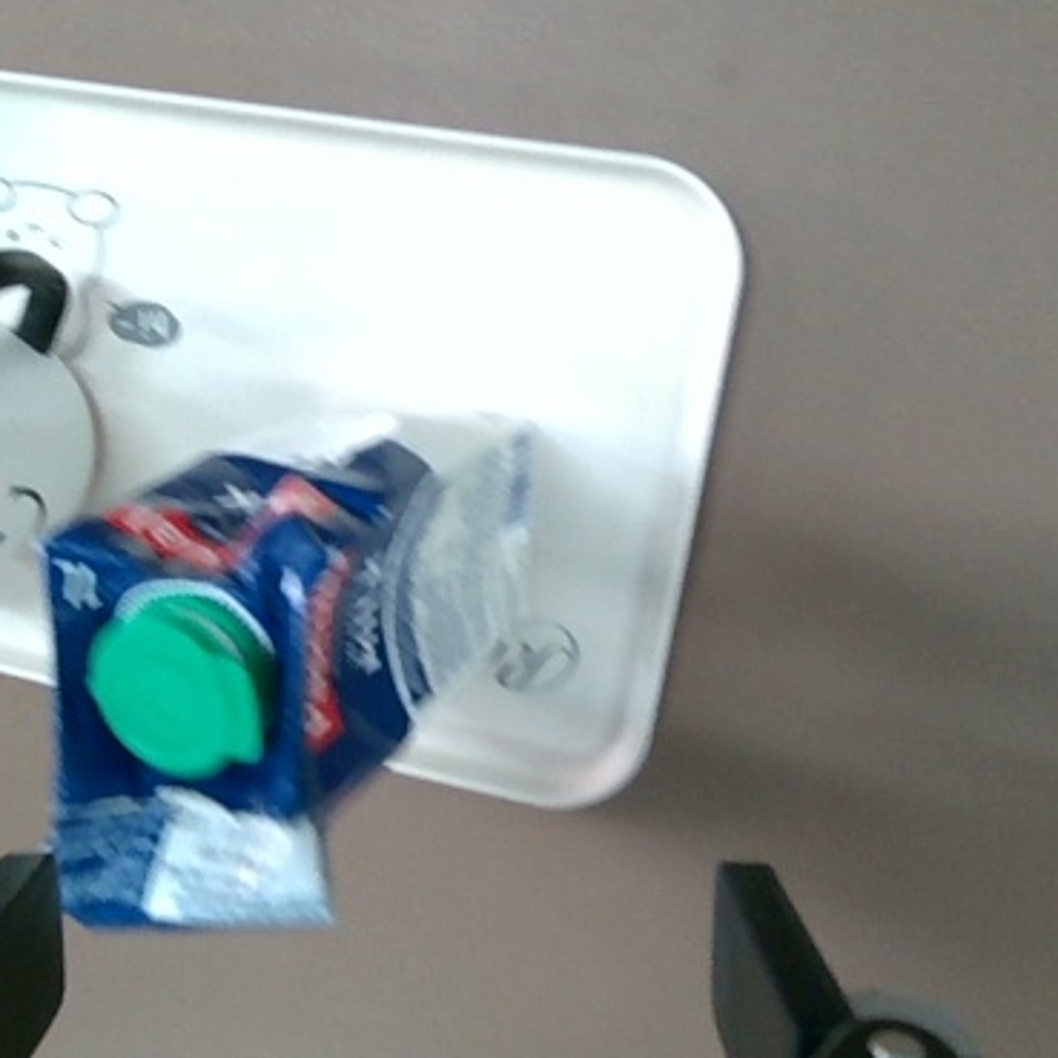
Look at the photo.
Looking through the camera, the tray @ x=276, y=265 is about 38.4 centimeters away.
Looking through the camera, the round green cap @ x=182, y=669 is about 19.1 centimeters away.
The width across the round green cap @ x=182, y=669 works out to 3.5 centimeters.
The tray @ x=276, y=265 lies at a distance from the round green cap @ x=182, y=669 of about 22.2 centimeters.
